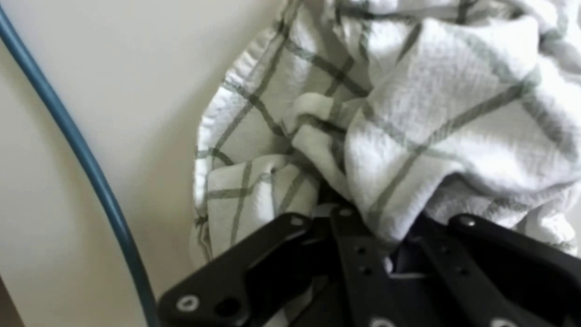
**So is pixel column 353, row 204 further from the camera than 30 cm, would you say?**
No.

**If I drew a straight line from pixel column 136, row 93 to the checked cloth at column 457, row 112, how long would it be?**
Approximately 16.9 cm.

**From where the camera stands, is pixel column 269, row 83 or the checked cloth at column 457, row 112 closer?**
The checked cloth at column 457, row 112.

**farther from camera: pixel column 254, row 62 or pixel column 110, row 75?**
Pixel column 110, row 75.

